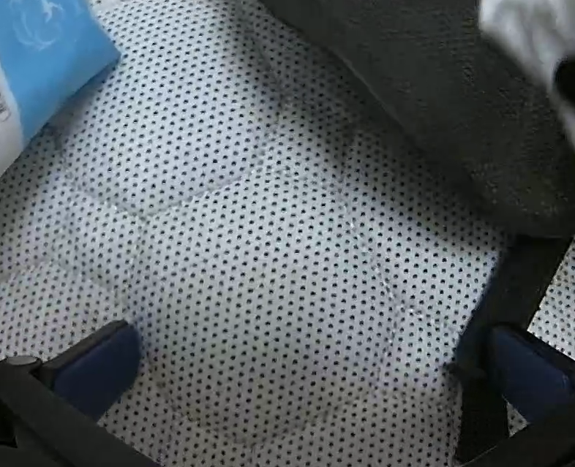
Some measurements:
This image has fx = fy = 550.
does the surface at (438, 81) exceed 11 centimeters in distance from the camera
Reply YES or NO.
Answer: YES.
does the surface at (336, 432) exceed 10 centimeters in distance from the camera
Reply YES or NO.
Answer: YES.
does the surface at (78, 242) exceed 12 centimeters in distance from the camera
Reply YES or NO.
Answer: YES.
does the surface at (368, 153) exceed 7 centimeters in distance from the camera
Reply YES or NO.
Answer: YES.
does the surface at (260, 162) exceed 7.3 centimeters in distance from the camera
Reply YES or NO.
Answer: YES.
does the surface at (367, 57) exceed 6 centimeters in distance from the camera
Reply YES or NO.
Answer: YES.
